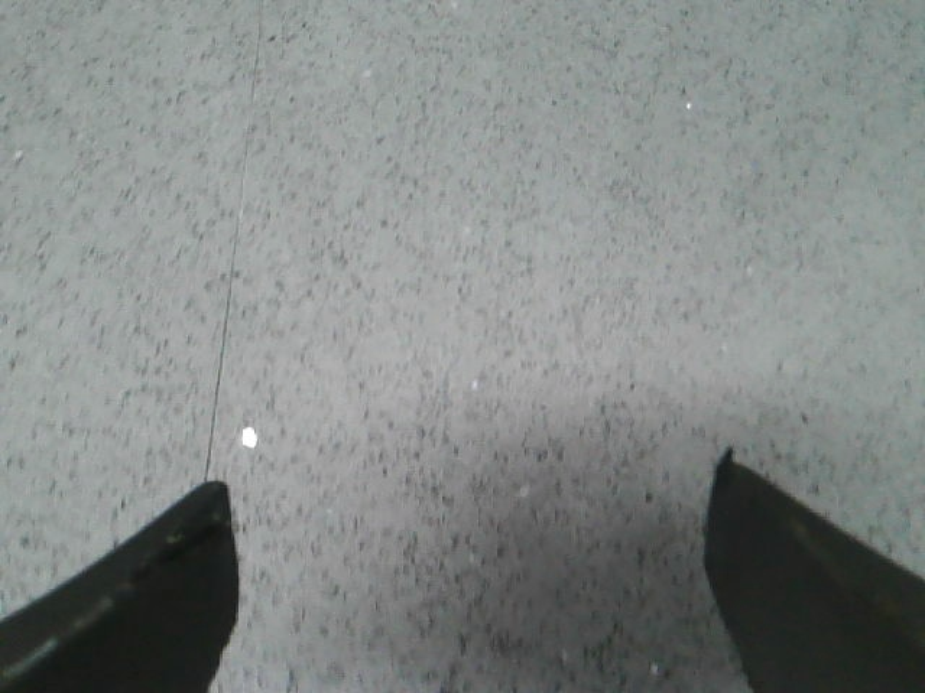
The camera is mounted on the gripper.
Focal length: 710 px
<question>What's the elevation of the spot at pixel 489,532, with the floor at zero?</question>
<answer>It's 0.0 cm up.</answer>
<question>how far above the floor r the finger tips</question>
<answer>The tips are 13.2 cm up.</answer>
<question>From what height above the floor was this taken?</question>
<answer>It's 25.1 cm up.</answer>
